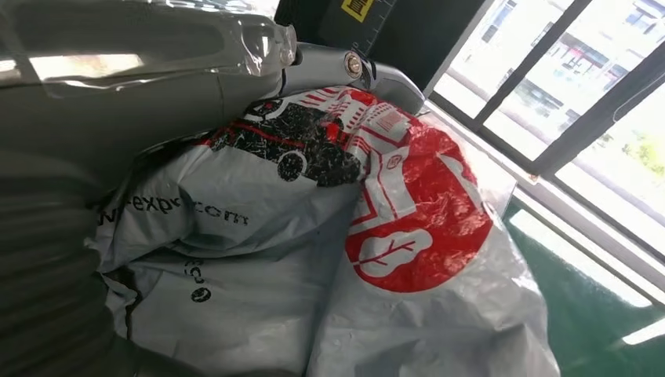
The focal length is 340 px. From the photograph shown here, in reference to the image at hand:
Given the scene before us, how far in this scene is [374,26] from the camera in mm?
259

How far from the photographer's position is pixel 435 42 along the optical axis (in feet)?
0.790

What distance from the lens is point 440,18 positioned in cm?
23.3
